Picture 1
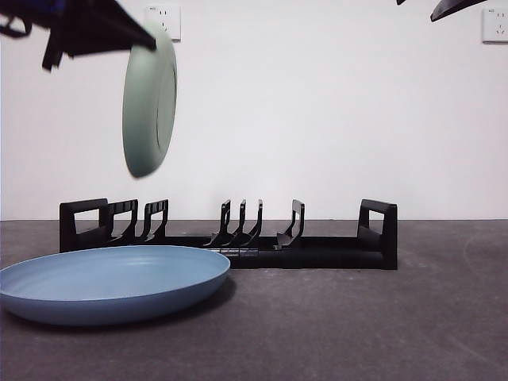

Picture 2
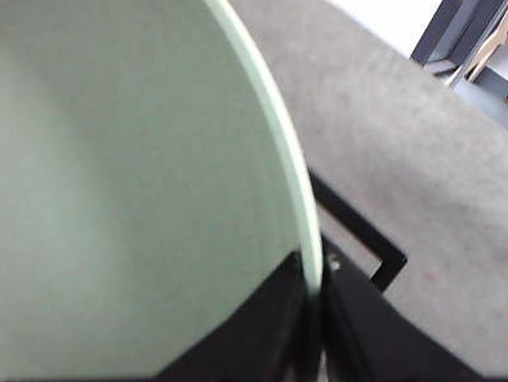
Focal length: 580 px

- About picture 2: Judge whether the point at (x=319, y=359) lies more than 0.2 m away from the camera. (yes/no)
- no
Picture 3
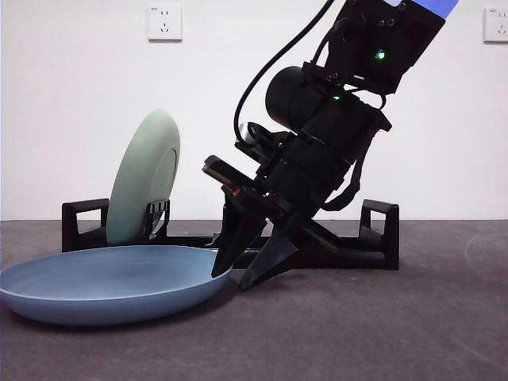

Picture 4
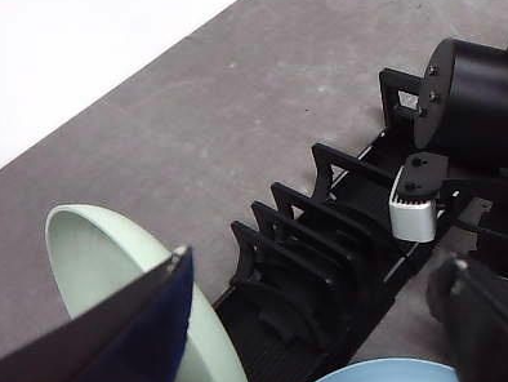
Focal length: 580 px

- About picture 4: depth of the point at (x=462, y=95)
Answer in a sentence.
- The distance from the camera to the point at (x=462, y=95) is 0.276 m.
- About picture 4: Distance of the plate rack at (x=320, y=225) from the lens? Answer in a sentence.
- The plate rack at (x=320, y=225) has a depth from the camera of 0.441 m.
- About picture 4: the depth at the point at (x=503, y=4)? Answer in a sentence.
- From the lens, the point at (x=503, y=4) is about 0.669 m away.
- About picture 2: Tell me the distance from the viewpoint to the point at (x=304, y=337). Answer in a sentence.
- The depth at the point at (x=304, y=337) is 0.115 m.
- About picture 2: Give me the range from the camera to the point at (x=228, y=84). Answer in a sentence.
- The point at (x=228, y=84) has a depth from the camera of 0.139 m.
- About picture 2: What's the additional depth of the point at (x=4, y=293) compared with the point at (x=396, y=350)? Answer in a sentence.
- The additional distance from the camera to the point at (x=4, y=293), beyond the point at (x=396, y=350), is 0.119 m.
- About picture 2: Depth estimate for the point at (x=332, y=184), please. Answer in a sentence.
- Seen from the camera, the point at (x=332, y=184) lies at a depth of 0.631 m.
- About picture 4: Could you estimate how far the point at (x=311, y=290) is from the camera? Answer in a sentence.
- As far as I can tell, the point at (x=311, y=290) is 0.455 m from the camera.
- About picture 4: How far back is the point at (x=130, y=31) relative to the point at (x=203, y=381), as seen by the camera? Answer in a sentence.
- Compared with the point at (x=203, y=381), the point at (x=130, y=31) is farther from the lens by 0.500 m.
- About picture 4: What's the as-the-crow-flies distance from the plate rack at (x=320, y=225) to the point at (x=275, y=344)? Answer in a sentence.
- The estimated distance from the point at (x=275, y=344) to the plate rack at (x=320, y=225) is 0.099 m.
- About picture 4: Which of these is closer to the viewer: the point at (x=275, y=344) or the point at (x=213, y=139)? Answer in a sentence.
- Comparing the point at (x=275, y=344) and the point at (x=213, y=139), the smaller distance from the camera belongs to the point at (x=275, y=344).
